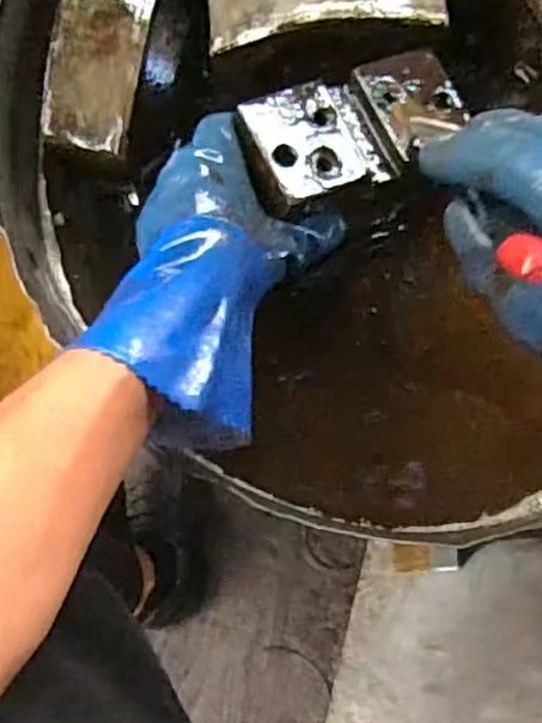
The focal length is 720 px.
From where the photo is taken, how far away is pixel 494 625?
2.531 feet

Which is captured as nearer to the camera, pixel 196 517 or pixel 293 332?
pixel 293 332

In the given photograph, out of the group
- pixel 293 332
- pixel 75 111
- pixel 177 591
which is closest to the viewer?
pixel 75 111

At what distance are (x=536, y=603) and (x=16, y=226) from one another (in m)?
0.65

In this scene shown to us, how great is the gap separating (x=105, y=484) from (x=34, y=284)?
0.22m

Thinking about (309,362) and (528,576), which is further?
(528,576)

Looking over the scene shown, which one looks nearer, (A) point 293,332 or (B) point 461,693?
(A) point 293,332

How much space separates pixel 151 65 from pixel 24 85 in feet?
0.33

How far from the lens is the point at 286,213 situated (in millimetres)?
465

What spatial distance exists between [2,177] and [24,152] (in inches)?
1.96

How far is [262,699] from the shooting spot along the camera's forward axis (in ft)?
2.66

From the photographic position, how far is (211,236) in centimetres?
43.3

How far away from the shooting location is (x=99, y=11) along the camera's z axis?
519 mm

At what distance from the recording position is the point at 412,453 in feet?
1.98

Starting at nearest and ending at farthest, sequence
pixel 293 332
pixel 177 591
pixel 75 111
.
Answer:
pixel 75 111, pixel 293 332, pixel 177 591

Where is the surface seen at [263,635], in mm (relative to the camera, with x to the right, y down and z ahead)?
(-8, 327, 822)

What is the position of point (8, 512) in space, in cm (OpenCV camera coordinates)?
(-11.0, 6.5, 30.3)

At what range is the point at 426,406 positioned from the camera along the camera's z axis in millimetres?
597

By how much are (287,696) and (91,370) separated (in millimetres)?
596

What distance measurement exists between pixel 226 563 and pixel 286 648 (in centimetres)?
12.3

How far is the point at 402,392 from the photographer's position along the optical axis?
60.0 centimetres

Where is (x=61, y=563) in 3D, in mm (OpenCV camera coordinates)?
(-95, 93, 323)

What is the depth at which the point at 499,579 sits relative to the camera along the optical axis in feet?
2.55
